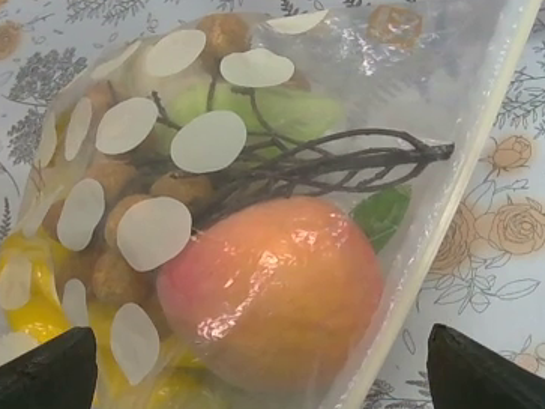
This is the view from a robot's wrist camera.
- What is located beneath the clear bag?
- The clear bag is resting on a surface with a floral pattern.
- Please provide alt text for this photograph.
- A clear bag with printed oval spots holds assorted fruit and rests on a floral-patterned surface between two dark gripper fingertips.
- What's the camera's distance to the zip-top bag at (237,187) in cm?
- I'd say 20.9cm.
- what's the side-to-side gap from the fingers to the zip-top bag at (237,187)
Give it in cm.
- Probably 0.9cm to the left.
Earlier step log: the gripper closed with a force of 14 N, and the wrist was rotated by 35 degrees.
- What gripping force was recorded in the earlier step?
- 14 N
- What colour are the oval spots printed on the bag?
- The oval spots printed on the bag are white.
